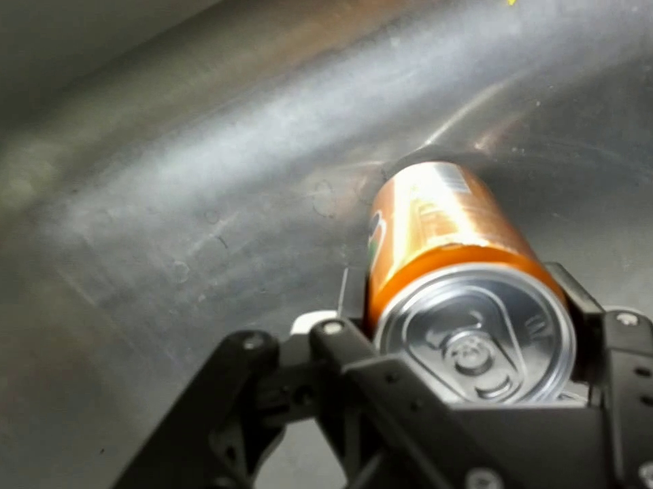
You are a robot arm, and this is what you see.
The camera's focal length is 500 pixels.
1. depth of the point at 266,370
~110 millimetres.
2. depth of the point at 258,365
~109 millimetres.
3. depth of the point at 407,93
~210 millimetres.
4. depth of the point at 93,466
~228 millimetres.
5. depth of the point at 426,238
~144 millimetres.
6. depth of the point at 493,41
~199 millimetres.
